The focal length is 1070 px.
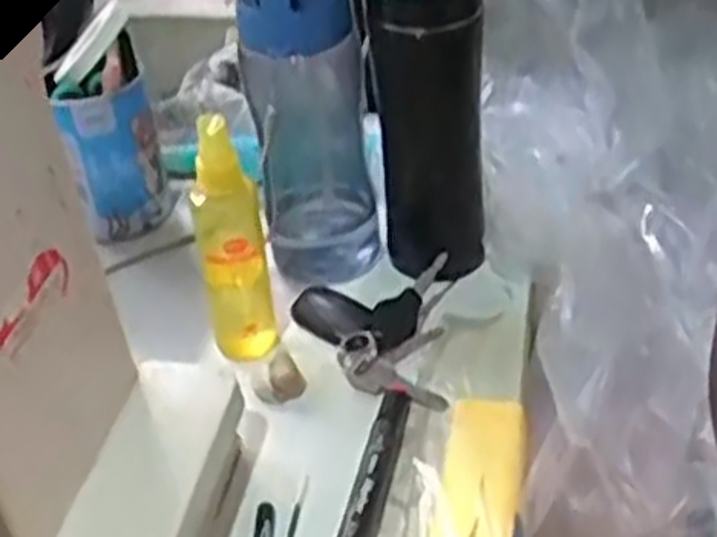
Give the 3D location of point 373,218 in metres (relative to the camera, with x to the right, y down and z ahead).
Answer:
(0.010, -0.034, 0.727)

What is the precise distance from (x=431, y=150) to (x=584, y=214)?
0.345 ft

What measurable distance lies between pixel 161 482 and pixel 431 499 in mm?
138

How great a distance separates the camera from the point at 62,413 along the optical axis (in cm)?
49.5

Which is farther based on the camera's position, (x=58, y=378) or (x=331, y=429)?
(x=331, y=429)

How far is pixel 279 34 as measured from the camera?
59.5 centimetres

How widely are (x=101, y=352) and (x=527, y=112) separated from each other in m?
0.310

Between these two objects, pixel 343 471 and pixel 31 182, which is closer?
pixel 31 182

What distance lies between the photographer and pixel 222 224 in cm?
60.3

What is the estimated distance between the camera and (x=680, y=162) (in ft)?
2.174

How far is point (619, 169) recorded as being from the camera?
0.678m

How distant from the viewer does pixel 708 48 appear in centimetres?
68.8

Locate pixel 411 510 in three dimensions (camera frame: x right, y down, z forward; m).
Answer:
(0.027, 0.124, 0.553)

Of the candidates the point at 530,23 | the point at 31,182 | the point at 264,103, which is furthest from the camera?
the point at 530,23

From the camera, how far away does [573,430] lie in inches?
21.16

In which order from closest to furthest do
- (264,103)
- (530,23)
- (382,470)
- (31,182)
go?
(31,182) → (382,470) → (264,103) → (530,23)

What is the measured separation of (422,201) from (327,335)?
103mm

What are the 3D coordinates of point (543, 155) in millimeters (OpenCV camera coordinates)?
(117, -72, 672)

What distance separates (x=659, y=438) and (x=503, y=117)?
229 mm

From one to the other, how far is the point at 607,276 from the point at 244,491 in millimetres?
249

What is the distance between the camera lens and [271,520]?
0.552 metres

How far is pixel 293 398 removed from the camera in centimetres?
61.6
